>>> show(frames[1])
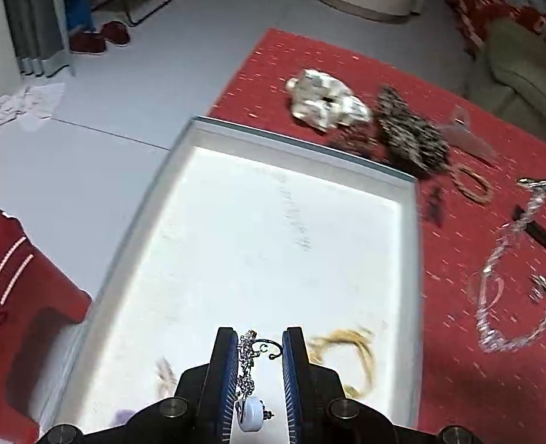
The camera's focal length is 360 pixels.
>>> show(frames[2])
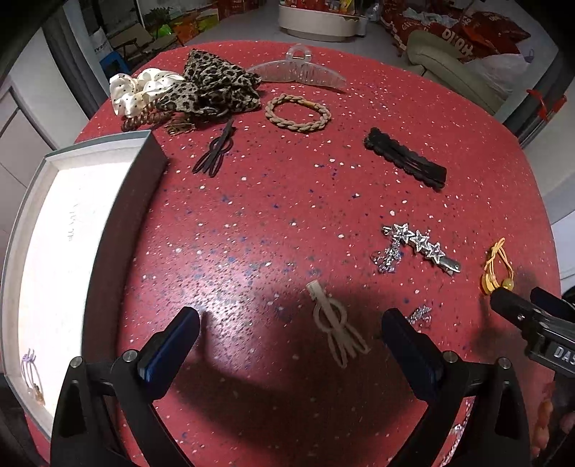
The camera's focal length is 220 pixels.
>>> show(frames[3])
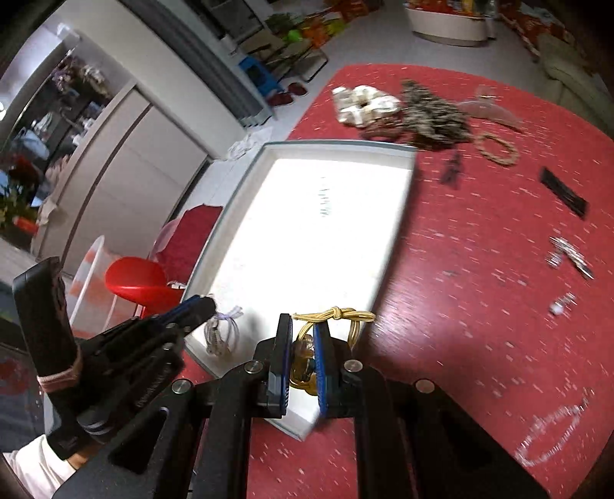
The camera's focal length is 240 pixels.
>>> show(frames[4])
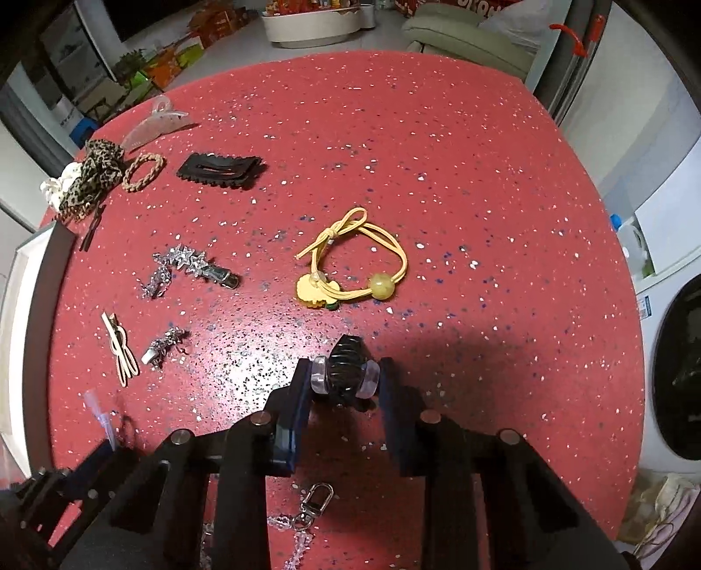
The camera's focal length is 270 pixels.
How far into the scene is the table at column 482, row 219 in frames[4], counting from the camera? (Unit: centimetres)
15cm
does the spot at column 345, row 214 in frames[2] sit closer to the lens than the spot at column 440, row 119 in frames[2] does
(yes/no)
Yes
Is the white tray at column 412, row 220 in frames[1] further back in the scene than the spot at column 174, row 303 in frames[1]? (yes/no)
Yes
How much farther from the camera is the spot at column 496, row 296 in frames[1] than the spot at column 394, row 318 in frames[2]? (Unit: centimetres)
20cm
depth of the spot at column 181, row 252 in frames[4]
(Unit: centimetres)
15cm
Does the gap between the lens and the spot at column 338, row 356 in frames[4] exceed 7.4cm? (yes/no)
Yes
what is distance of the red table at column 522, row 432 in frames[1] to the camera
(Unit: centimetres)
22cm
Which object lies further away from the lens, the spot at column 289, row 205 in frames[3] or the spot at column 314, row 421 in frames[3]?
The spot at column 289, row 205 in frames[3]
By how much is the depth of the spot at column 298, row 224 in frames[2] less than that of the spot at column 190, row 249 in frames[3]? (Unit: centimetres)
60cm
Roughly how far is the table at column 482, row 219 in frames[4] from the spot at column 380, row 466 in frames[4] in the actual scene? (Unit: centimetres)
16cm
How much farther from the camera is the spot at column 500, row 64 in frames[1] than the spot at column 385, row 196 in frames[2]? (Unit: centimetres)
86cm
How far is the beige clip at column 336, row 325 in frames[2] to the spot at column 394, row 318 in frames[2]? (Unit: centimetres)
4cm
